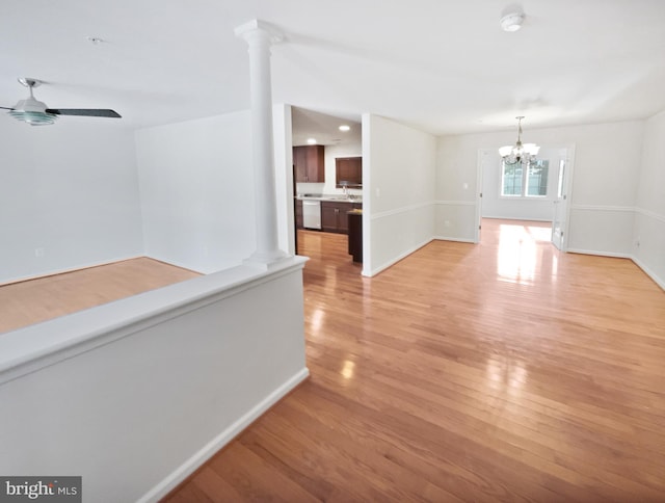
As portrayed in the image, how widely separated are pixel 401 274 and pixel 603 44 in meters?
3.49

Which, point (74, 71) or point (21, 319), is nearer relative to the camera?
point (74, 71)

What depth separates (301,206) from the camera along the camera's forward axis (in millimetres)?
9703

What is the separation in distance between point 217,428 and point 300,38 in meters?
2.42

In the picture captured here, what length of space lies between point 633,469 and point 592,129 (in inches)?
241

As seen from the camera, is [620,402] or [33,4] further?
[620,402]

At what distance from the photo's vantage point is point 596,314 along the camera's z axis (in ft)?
12.2

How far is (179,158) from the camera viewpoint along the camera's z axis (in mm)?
5641

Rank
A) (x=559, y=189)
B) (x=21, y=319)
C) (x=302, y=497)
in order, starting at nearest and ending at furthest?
1. (x=302, y=497)
2. (x=21, y=319)
3. (x=559, y=189)

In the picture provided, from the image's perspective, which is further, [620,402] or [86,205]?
[86,205]

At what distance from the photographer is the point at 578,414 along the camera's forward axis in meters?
2.19

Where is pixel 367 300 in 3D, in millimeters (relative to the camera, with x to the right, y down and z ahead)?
(420, 595, 4195)

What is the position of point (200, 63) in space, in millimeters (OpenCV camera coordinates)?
(-1036, -1467, 2721)

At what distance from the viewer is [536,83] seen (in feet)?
10.9

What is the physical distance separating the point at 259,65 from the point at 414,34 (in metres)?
0.99

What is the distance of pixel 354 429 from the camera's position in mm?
2084

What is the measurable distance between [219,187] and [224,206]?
0.29 metres

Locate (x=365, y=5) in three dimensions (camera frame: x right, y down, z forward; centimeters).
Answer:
(17, -128, 181)

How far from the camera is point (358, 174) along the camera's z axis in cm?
902

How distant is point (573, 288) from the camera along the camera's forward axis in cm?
454

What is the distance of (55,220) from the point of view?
5625 mm

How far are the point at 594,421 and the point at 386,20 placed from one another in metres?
2.69

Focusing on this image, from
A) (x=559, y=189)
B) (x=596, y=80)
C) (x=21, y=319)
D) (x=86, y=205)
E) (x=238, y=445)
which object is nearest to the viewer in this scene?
(x=238, y=445)
